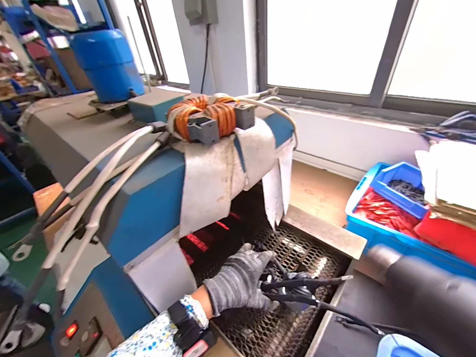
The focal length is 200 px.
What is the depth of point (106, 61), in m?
0.433
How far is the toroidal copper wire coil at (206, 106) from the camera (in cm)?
34.1
